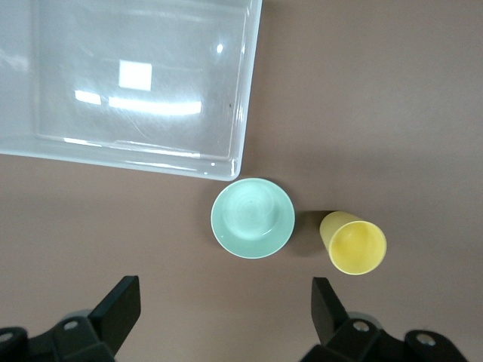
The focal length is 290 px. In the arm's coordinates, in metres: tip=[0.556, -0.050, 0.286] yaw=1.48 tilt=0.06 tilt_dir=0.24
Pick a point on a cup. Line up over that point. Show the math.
Cup: at (353, 243)
Going straight down, the gripper lands at: (233, 196)
Offset right in the picture: about 0.184 m
Offset up in the picture: about -0.076 m
Picture right, in the arm's axes = (cos(yaw), sin(yaw)) = (cos(1.48), sin(1.48)) = (0.091, 0.996)
Picture up, in the arm's axes = (-sin(yaw), cos(yaw)) = (-0.996, 0.091)
Move = offset right * picture right + offset up * picture up = 0.184 * (0.091, 0.996) + (-0.076) * (-0.996, 0.091) = (0.092, 0.176) m
New position = tip + move = (0.556, -0.050) + (0.092, 0.176) = (0.648, 0.126) m
Distance to move = sqrt(0.092^2 + 0.176^2) = 0.199 m
Already lined up (within 0.02 m)? 0.199 >= 0.02, so no
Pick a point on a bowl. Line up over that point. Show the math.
Bowl: at (253, 219)
Going straight down, the gripper lands at: (233, 196)
Offset right in the picture: about 0.031 m
Offset up in the picture: about -0.037 m
Picture right, in the arm's axes = (cos(yaw), sin(yaw)) = (cos(1.48), sin(1.48)) = (0.091, 0.996)
Picture up, in the arm's axes = (-sin(yaw), cos(yaw)) = (-0.996, 0.091)
Move = offset right * picture right + offset up * picture up = 0.031 * (0.091, 0.996) + (-0.037) * (-0.996, 0.091) = (0.040, 0.028) m
New position = tip + move = (0.556, -0.050) + (0.040, 0.028) = (0.596, -0.022) m
Distance to move = sqrt(0.040^2 + 0.028^2) = 0.049 m
Already lined up (within 0.02 m)? 0.049 >= 0.02, so no
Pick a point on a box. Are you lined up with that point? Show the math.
Box: at (245, 90)
Going straight down, the gripper lands at: (233, 196)
Offset right in the picture: about 0.019 m
Offset up in the picture: about 0.143 m
Picture right, in the arm's axes = (cos(yaw), sin(yaw)) = (cos(1.48), sin(1.48)) = (0.091, 0.996)
Picture up, in the arm's axes = (-sin(yaw), cos(yaw)) = (-0.996, 0.091)
Move = offset right * picture right + offset up * picture up = 0.019 * (0.091, 0.996) + 0.143 * (-0.996, 0.091) = (-0.141, 0.032) m
New position = tip + move = (0.556, -0.050) + (-0.141, 0.032) = (0.415, -0.018) m
Distance to move = sqrt((-0.141)^2 + 0.032^2) = 0.145 m
Lined up (within 0.02 m)? 0.145 >= 0.02, so no
